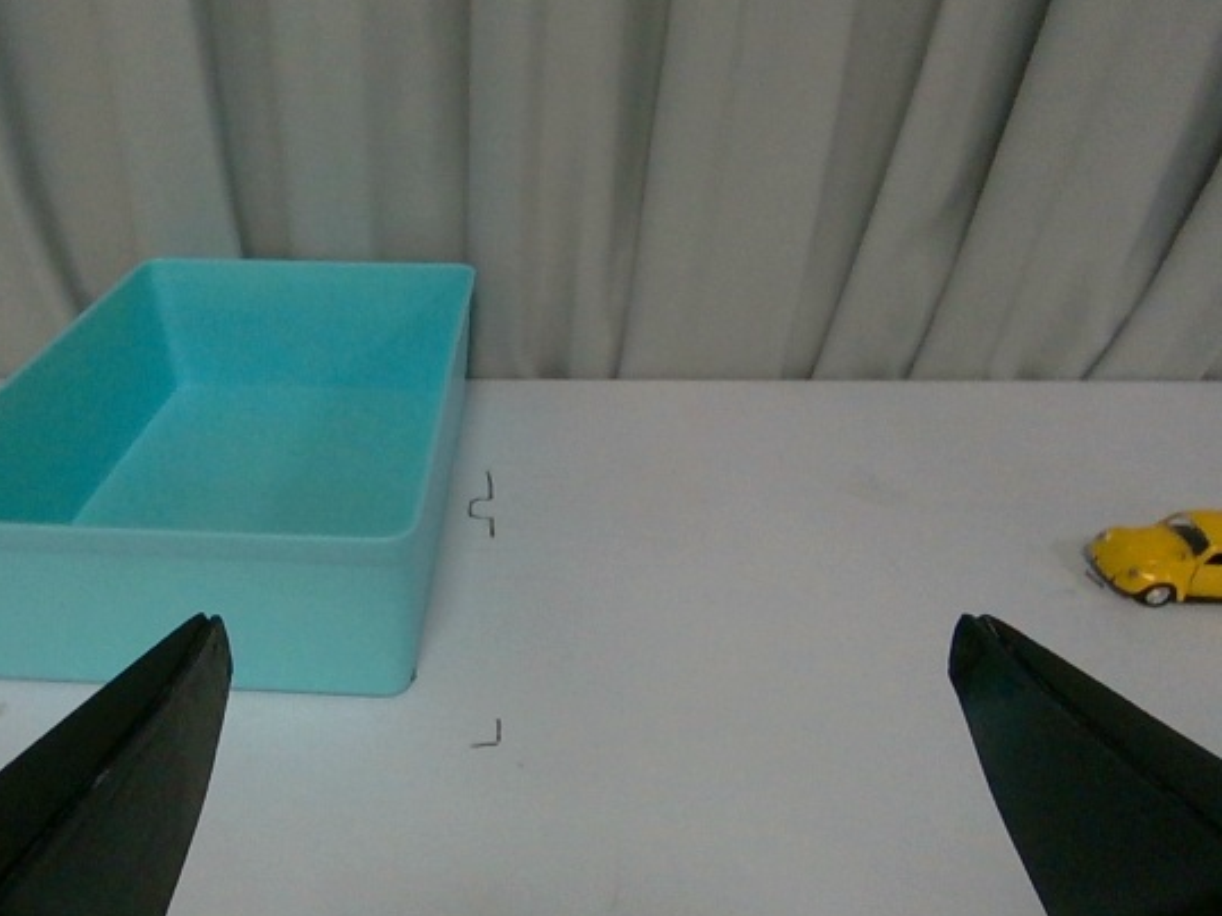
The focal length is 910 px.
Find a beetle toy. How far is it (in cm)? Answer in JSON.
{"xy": [1164, 556], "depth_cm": 47.2}
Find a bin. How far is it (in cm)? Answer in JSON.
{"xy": [200, 470], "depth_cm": 57.6}
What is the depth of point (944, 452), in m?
0.635
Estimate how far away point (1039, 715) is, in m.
0.086
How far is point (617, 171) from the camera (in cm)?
58.6
